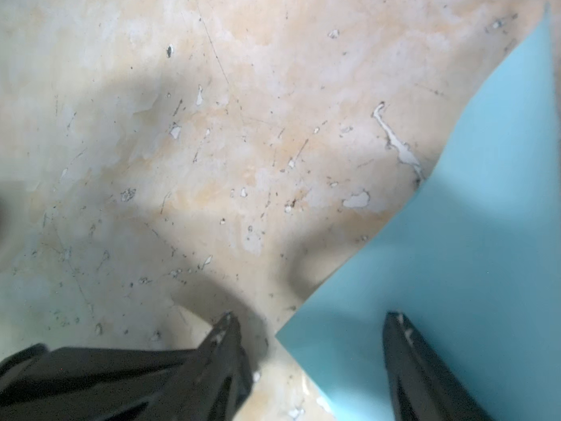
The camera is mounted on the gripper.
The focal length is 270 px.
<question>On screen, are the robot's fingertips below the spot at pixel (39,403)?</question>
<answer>no</answer>
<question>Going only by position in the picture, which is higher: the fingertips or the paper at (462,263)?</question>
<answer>the paper at (462,263)</answer>
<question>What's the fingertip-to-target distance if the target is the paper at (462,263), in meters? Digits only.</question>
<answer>0.055</answer>
